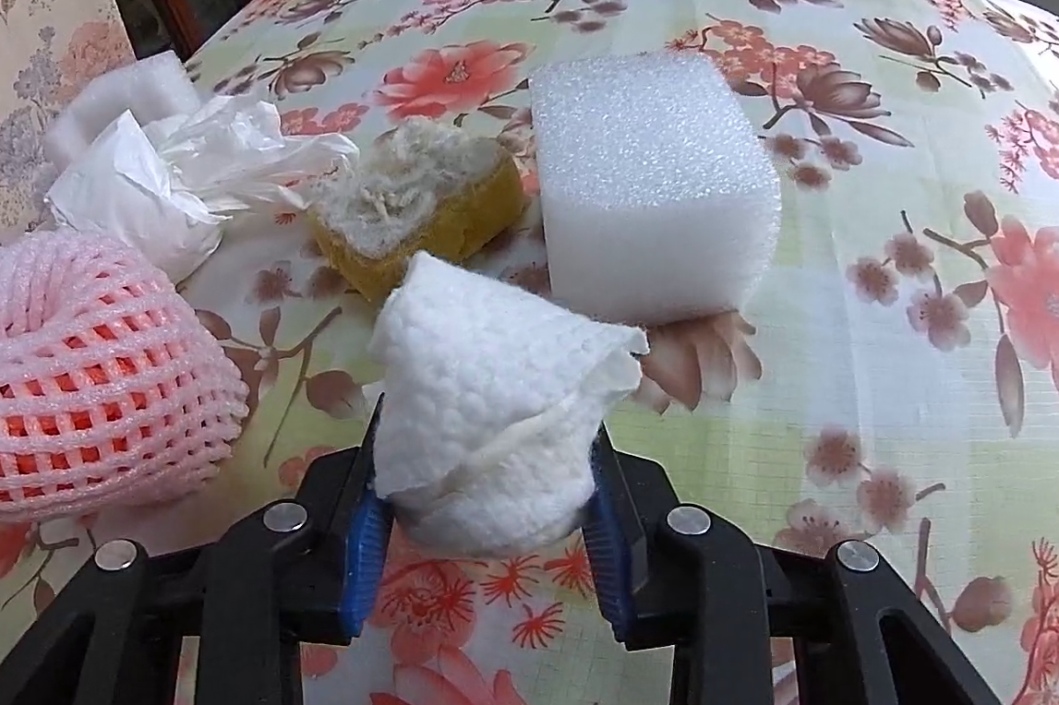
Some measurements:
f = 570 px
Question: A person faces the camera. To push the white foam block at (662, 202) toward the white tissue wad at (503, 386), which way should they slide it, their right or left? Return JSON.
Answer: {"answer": "right"}

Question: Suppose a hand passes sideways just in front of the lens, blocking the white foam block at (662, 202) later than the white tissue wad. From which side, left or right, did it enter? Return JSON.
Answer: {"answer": "left"}

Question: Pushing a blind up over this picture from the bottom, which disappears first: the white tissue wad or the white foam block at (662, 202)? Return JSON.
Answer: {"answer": "the white tissue wad"}

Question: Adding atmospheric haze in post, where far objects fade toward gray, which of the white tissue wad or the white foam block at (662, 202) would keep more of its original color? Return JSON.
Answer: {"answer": "the white tissue wad"}

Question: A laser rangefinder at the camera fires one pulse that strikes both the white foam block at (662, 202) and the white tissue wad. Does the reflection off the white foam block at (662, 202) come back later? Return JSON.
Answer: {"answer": "yes"}

